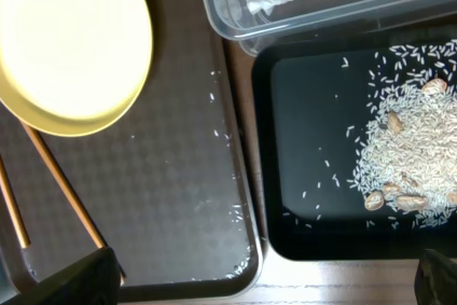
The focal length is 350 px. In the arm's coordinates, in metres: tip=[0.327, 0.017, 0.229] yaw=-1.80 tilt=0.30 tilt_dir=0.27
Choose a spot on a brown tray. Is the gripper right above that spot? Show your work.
Brown tray: pixel (154, 172)
Spot straight below the gripper: (302, 147)
Error right in the image: about -0.149 m
Error up in the image: about -0.031 m
Image right, in the arm's axes = (cos(yaw), sin(yaw)) = (cos(-1.80), sin(-1.80)) = (-0.227, -0.974)
Image up, in the arm's axes = (-sin(yaw), cos(yaw)) = (0.974, -0.227)
Move = error right * image right + error up * image up = -0.149 * (-0.227, -0.974) + (-0.031) * (0.974, -0.227) = (0.004, 0.152) m
Target = tip + move = (0.327, 0.017) + (0.004, 0.152) = (0.331, 0.169) m
Distance to move = sqrt(0.004^2 + 0.152^2) = 0.152 m
Lined up (within 0.02 m)? 0.152 >= 0.02, so no
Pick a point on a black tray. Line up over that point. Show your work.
Black tray: pixel (301, 127)
Spot straight below the gripper: (302, 147)
Error right in the image: about -0.001 m
Error up in the image: about 0.019 m
Image right, in the arm's axes = (cos(yaw), sin(yaw)) = (cos(-1.80), sin(-1.80)) = (-0.227, -0.974)
Image up, in the arm's axes = (-sin(yaw), cos(yaw)) = (0.974, -0.227)
Move = error right * image right + error up * image up = -0.001 * (-0.227, -0.974) + 0.019 * (0.974, -0.227) = (0.019, -0.003) m
Target = tip + move = (0.327, 0.017) + (0.019, -0.003) = (0.346, 0.014) m
Distance to move = sqrt(0.019^2 + (-0.003)^2) = 0.019 m
Lined up already (within 0.02 m)? 0.019 < 0.02, so yes
